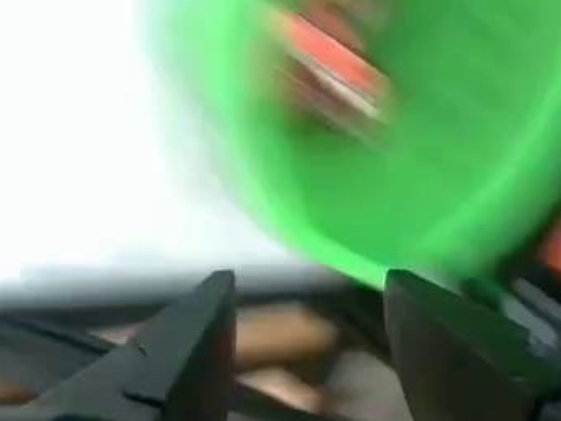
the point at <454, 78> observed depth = 256 mm.
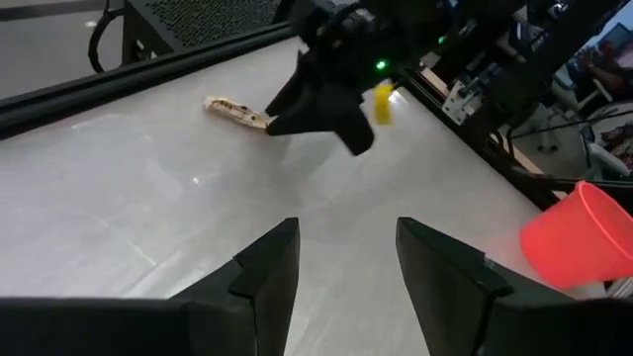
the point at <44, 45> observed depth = 1409 mm.
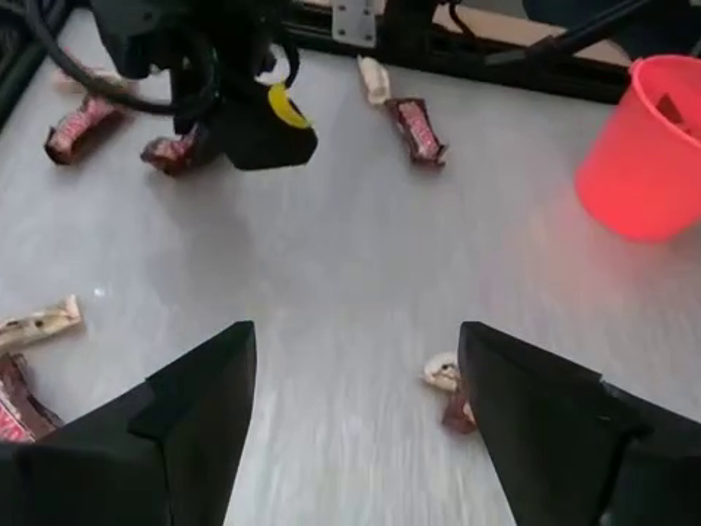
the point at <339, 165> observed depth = 452 mm.
